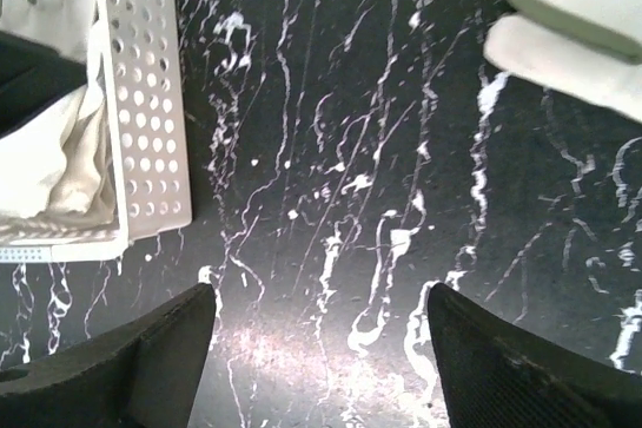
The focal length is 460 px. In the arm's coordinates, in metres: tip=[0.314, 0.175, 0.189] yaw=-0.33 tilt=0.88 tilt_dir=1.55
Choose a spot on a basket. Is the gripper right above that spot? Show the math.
Basket: at (136, 2)
Spot straight below the gripper: (414, 251)
Error right in the picture ≈ -0.172 m
Error up in the picture ≈ 0.164 m
Picture right, in the arm's axes = (cos(yaw), sin(yaw)) = (cos(-0.33), sin(-0.33)) = (0.946, -0.324)
Picture up, in the arm's axes = (-sin(yaw), cos(yaw)) = (0.324, 0.946)
Move = error right × picture right + error up × picture up = -0.172 × (0.946, -0.324) + 0.164 × (0.324, 0.946) = (-0.110, 0.211) m
Target = tip + move = (0.314, 0.175) + (-0.110, 0.211) = (0.204, 0.386) m
Length of the move = √((-0.110)² + 0.211²) = 0.238 m
Lined up (within 0.02 m)? 0.238 ≥ 0.02, so no
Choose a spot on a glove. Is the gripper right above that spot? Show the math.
Glove: at (607, 30)
Spot straight below the gripper: (414, 251)
Error right in the picture ≈ 0.108 m
Error up in the picture ≈ 0.126 m
Picture right, in the arm's axes = (cos(yaw), sin(yaw)) = (cos(-0.33), sin(-0.33)) = (0.946, -0.324)
Picture up, in the arm's axes = (-sin(yaw), cos(yaw)) = (0.324, 0.946)
Move = error right × picture right + error up × picture up = 0.108 × (0.946, -0.324) + 0.126 × (0.324, 0.946) = (0.143, 0.084) m
Target = tip + move = (0.314, 0.175) + (0.143, 0.084) = (0.457, 0.259) m
Length of the move = √(0.143² + 0.084²) = 0.166 m
Lined up (within 0.02 m)? 0.166 ≥ 0.02, so no
